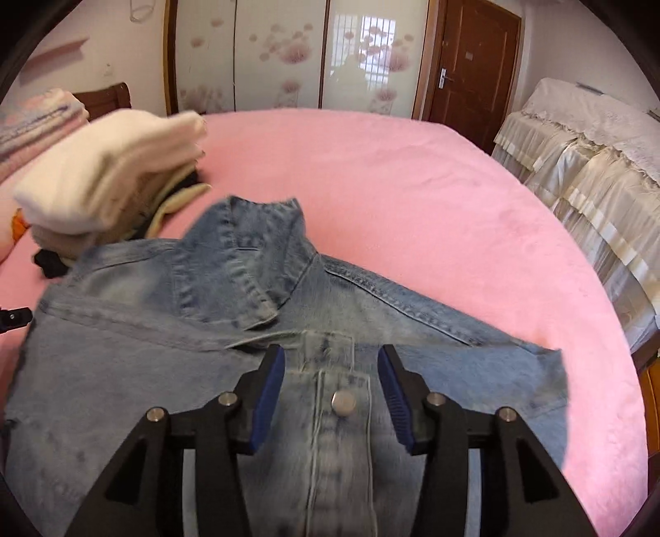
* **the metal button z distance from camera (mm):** 152
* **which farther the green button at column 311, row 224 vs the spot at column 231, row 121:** green button not visible
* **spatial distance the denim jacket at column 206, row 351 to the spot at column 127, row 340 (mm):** 74
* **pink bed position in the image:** column 413, row 174
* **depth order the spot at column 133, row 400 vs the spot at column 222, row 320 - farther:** spot at column 222, row 320
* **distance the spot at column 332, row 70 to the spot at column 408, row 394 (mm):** 1944
